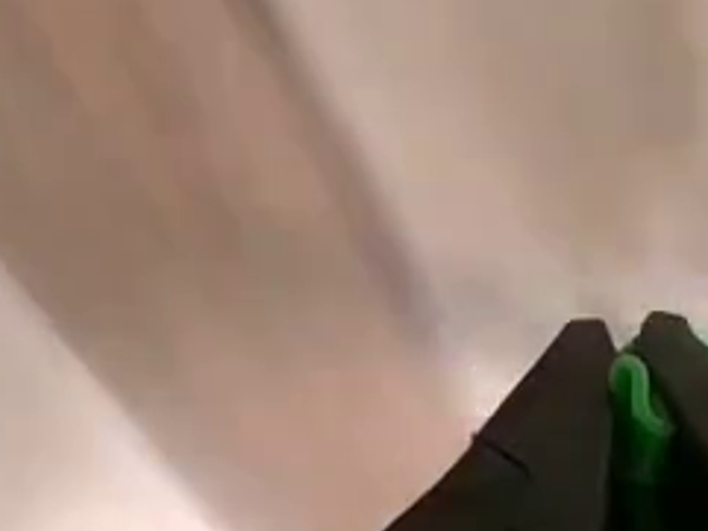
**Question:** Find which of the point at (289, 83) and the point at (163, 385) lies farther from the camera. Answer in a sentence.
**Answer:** The point at (163, 385) is more distant.

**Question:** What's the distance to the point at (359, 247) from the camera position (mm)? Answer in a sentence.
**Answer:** The point at (359, 247) sits about 119 mm away.

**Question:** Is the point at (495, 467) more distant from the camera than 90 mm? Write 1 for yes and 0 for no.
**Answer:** 0

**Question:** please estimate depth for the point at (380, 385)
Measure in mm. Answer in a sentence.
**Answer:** The camera is 135 mm from the point at (380, 385).

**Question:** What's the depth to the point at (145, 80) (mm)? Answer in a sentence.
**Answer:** It's 105 mm away.

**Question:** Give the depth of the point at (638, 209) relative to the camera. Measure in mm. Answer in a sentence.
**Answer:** The depth is 112 mm.

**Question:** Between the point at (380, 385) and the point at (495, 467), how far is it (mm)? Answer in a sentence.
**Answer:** My estimate is 65 mm.

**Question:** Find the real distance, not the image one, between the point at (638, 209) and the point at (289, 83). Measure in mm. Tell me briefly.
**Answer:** ~44 mm

